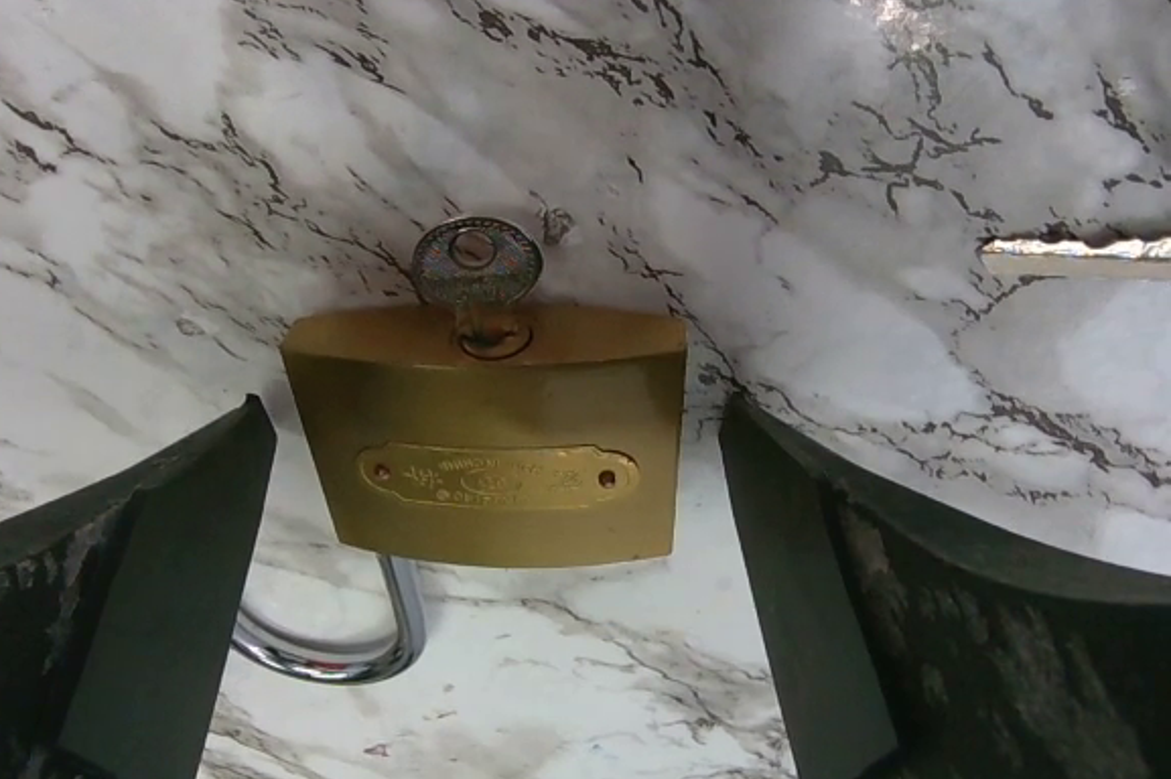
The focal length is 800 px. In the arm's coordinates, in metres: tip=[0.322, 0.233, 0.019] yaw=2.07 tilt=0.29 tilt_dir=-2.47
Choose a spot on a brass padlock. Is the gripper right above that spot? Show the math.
Brass padlock: pixel (492, 431)
Where the gripper would land: (494, 424)
Gap right in the image: about 0.000 m
Gap up in the image: about 0.011 m
Image right, in the arm's axes = (cos(yaw), sin(yaw)) = (cos(2.07), sin(2.07)) = (-0.479, 0.878)
Image up, in the arm's axes = (-sin(yaw), cos(yaw)) = (-0.878, -0.479)
Move = gap right * image right + gap up * image up = 0.000 * (-0.479, 0.878) + 0.011 * (-0.878, -0.479) = (-0.010, -0.005) m
Target = tip + move = (0.322, 0.233) + (-0.010, -0.005) = (0.312, 0.228) m
Length of the move = sqrt((-0.010)^2 + (-0.005)^2) = 0.011 m
Lined up (within 0.02 m)? 0.011 < 0.02, so yes
